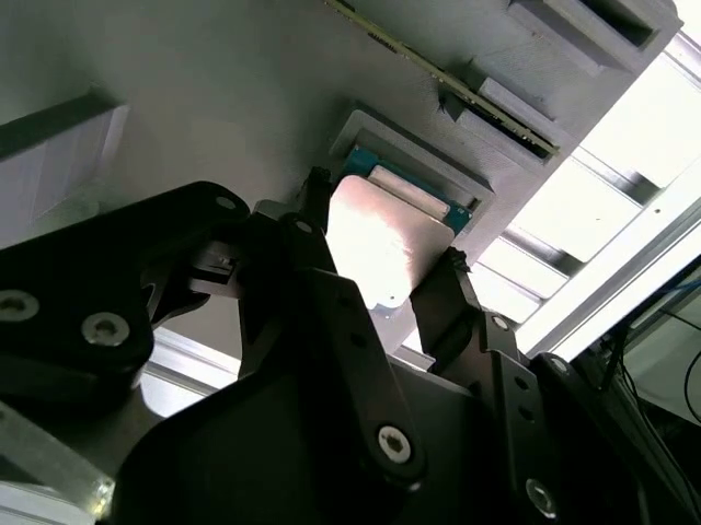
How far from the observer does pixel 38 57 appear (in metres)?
0.143

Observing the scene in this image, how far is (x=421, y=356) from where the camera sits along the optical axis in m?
0.215

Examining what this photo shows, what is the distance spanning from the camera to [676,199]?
0.168 m

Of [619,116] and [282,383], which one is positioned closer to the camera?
[282,383]

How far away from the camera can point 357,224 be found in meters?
0.138

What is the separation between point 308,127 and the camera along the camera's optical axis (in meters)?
0.152

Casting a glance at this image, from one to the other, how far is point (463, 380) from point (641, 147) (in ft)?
0.389

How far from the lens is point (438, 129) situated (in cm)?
15.0

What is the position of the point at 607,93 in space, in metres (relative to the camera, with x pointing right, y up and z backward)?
(0.085, 0.055, -0.142)

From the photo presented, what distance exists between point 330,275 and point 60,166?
0.096m

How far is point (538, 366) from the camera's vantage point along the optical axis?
107 mm

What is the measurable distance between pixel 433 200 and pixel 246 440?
10.0cm

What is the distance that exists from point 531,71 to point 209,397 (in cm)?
13.6

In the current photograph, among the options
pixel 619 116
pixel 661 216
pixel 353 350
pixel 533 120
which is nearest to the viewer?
pixel 353 350

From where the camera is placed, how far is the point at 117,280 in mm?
73

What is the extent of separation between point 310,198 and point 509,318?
0.124 m

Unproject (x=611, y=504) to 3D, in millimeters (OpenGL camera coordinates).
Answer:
(47, -43, -76)

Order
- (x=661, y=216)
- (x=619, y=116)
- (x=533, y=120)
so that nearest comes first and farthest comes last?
(x=533, y=120) → (x=619, y=116) → (x=661, y=216)

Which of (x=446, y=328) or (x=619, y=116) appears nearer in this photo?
(x=446, y=328)

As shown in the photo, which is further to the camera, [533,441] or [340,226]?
[340,226]

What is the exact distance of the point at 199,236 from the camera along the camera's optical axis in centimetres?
9.5

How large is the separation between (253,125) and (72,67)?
0.204ft

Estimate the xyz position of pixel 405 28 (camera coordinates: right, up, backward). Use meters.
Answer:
(0.018, 0.072, -0.134)
